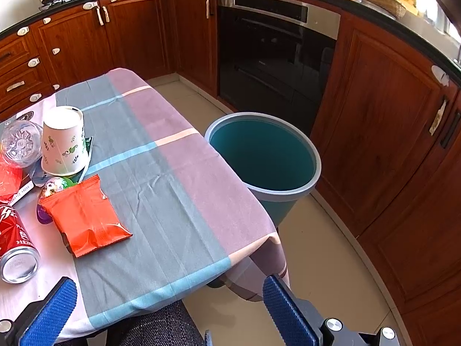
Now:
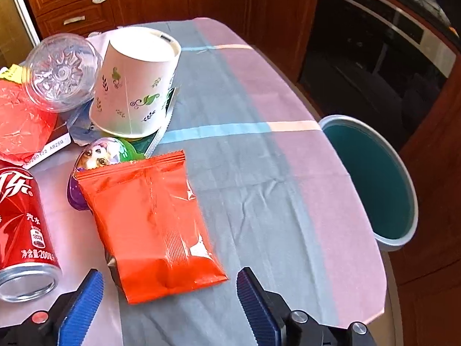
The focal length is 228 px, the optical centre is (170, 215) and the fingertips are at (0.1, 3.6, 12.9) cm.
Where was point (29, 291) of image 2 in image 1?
[22, 271]
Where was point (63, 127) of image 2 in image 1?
[27, 177]
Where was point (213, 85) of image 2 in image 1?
[119, 128]
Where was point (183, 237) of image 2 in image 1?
[101, 219]
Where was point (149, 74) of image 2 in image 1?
[68, 135]
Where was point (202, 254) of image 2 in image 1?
[113, 224]
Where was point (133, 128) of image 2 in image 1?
[68, 169]
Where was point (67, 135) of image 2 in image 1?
[30, 182]
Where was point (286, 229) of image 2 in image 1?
[168, 202]
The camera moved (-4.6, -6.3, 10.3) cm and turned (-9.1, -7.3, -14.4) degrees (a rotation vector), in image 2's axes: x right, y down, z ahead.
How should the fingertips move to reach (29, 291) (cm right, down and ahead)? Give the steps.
Match in image 1: (22, 271)
Lens distortion: too large to triangulate
Depth ≈ 12.9 cm
Right of the camera ≈ -9.7 cm
Down from the camera ≈ 5.2 cm
From the fingertips = (right, down, depth) - fingertips = (-9.7, 5.2, 12.9) - (0.1, 3.6, 12.9) = (-9.8, 1.6, 0.0) cm
If I closed now, would that point be between the fingertips? no
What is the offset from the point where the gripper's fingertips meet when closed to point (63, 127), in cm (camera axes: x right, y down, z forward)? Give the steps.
Match in image 1: (27, 177)
Lens distortion: too large to triangulate
Depth ≈ 18.6 cm
Right of the camera ≈ -10.0 cm
Down from the camera ≈ -8.3 cm
From the fingertips = (right, down, depth) - fingertips = (-10.0, -8.3, 18.6) - (0.1, 3.6, 12.9) = (-10.1, -11.9, 5.7) cm
If I closed now, would that point be between the fingertips? no
